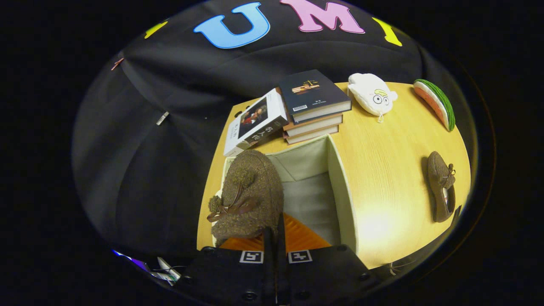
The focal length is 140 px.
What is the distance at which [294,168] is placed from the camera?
0.286m

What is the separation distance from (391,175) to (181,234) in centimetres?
110.8

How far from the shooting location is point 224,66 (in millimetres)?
513

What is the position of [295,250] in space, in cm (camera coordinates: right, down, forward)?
(1.2, 7.0, 7.3)

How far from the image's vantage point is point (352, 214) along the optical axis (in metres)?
0.134

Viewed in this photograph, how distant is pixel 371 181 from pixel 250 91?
2.366ft

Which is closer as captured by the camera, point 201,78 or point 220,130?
point 201,78

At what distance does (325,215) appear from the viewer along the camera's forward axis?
10.98 inches

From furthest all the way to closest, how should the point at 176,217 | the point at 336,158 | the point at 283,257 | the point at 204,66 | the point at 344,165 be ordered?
the point at 176,217
the point at 204,66
the point at 344,165
the point at 336,158
the point at 283,257

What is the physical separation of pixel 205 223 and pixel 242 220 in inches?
16.99

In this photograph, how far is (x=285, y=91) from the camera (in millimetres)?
402

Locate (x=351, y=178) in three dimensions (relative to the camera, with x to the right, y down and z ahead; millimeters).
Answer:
(191, 58, 315)

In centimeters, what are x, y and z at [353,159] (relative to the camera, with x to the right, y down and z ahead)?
(20.8, 0.4, 33.8)

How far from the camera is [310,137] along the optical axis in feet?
1.357

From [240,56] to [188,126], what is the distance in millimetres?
624

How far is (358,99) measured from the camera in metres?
0.371

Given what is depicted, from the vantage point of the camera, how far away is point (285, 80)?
1.471ft

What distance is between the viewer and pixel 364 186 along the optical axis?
290mm

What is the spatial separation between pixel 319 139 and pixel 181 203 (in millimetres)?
931

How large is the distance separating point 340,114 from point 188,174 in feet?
3.120

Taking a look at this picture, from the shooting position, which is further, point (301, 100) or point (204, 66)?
point (204, 66)

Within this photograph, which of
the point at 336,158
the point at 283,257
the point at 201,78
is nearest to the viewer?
the point at 283,257

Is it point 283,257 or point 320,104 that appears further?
point 320,104
